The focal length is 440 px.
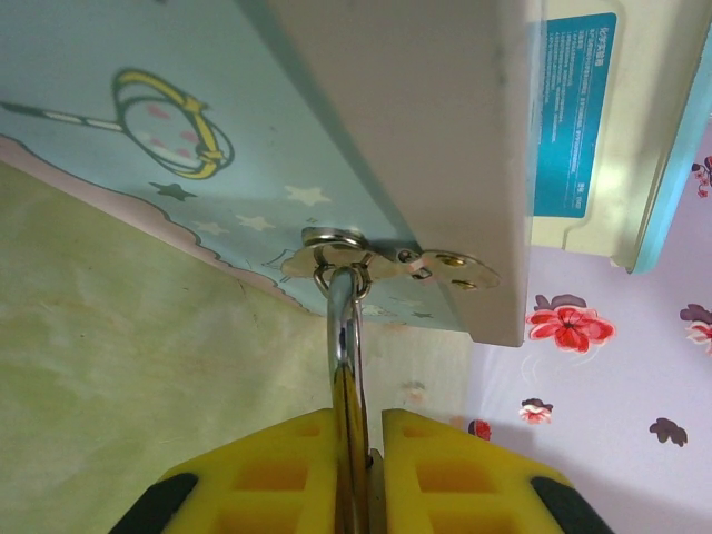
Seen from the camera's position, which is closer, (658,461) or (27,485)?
(27,485)

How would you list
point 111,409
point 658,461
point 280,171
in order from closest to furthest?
1. point 280,171
2. point 111,409
3. point 658,461

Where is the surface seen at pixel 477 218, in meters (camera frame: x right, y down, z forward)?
(0.018, -0.007, 0.065)

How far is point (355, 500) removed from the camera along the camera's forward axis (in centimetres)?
6.7

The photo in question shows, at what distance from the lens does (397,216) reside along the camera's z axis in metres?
0.07

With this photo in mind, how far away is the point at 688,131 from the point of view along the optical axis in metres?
0.31

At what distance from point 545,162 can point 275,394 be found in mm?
337

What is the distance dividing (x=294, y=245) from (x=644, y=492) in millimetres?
696

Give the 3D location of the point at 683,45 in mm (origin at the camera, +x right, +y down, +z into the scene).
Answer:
(209, -142, 277)

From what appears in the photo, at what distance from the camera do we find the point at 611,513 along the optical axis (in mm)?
577

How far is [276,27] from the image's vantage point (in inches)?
1.57

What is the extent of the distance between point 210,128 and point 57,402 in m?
0.06

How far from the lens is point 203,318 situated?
0.11 m

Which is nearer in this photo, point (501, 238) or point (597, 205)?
point (501, 238)

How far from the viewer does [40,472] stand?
0.07 m

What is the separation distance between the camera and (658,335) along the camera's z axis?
62.4cm

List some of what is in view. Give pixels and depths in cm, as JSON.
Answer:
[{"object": "pale blue cartoon tin", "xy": [168, 45], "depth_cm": 4.1}, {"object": "silvery shackle", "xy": [347, 317], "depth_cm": 7.3}]

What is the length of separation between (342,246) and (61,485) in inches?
2.62
